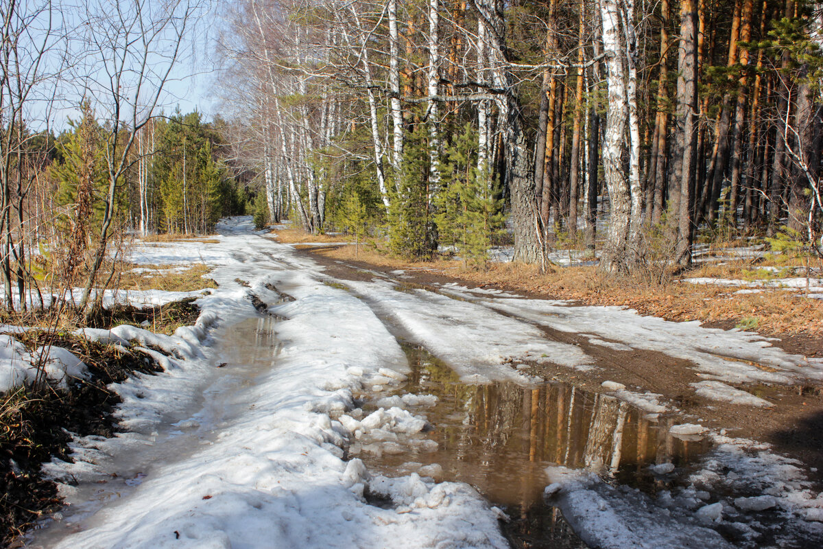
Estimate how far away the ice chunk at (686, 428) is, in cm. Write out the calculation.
Endpoints: (669, 429), (707, 429)
Physical size ~ 30.1 cm
Size in pixels = 707 - 669 = 38 px
Focal length ~ 460 px
Distance from the camera = focal length * physical size / size in pixels = 460 * 30.1 / 38 = 364.4 cm
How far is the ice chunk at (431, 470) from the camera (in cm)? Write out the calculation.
Endpoints: (417, 472), (442, 467)
Physical size ~ 17.3 cm
Size in pixels = sqrt((442 - 417)**2 + (472 - 467)**2) = 25 px
Distance from the camera = focal length * physical size / size in pixels = 460 * 17.3 / 25 = 318.3 cm
